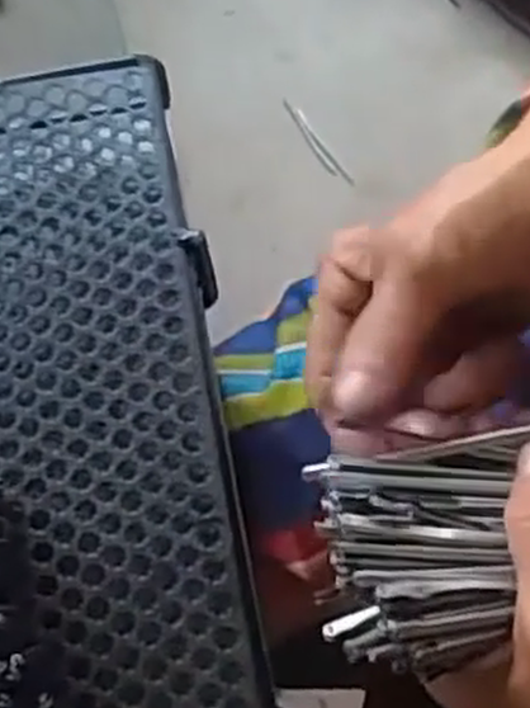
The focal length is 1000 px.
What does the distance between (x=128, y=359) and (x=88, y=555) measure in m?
0.076

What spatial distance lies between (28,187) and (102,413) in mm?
105

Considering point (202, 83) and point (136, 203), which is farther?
point (202, 83)

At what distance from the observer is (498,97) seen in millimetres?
1065

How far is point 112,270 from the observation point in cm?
40.9

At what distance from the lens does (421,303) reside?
0.311 meters

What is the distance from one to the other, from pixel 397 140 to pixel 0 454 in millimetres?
766

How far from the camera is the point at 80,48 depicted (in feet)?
1.699

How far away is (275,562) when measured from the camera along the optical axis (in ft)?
1.583

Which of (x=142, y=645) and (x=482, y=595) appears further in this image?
(x=142, y=645)

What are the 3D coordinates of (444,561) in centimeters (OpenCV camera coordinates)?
(5.4, 6.2, 30.9)

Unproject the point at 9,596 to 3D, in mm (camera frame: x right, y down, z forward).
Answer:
(-94, 89, 375)

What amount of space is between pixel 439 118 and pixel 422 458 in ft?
2.647

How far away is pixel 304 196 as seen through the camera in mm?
1040

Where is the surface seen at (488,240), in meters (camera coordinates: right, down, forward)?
(0.071, -0.036, 0.315)

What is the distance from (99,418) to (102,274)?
0.196 ft

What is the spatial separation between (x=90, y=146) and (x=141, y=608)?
191 mm

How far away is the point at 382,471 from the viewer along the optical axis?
1.061 ft

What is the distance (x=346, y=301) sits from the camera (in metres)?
0.350

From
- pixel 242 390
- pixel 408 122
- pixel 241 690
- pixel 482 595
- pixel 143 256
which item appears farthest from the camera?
pixel 408 122

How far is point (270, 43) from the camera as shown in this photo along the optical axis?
3.635 ft

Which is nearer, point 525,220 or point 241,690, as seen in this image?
point 525,220

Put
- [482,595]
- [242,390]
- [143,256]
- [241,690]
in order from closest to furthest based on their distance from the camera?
[482,595]
[241,690]
[143,256]
[242,390]
